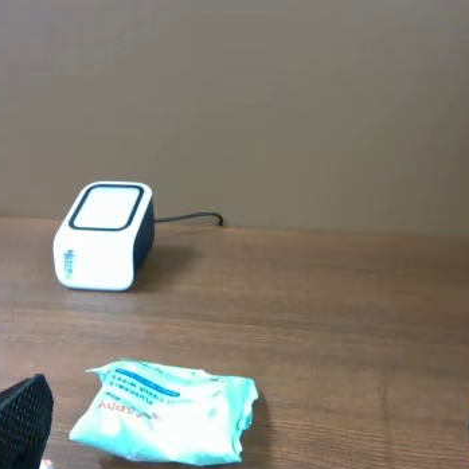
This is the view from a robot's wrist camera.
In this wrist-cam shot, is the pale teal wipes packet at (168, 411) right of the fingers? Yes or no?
No.
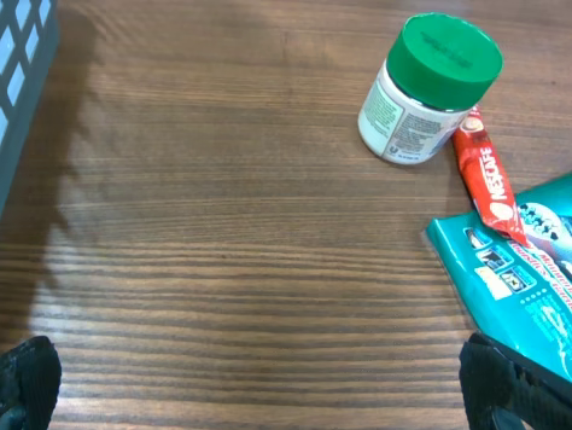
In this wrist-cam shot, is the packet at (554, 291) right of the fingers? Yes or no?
Yes.
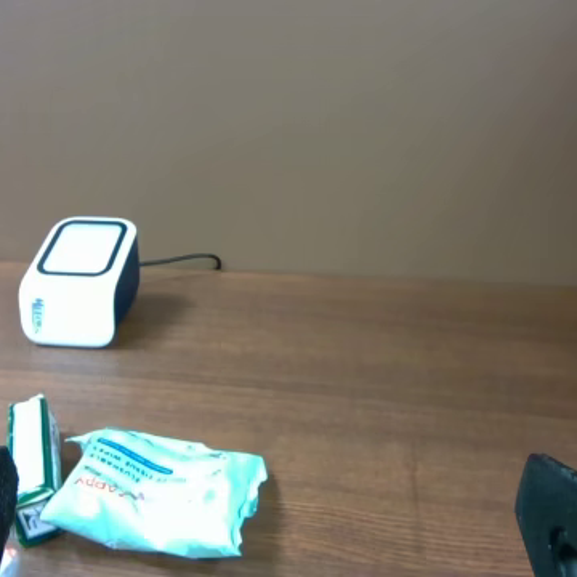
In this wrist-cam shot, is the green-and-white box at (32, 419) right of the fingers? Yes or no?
No.
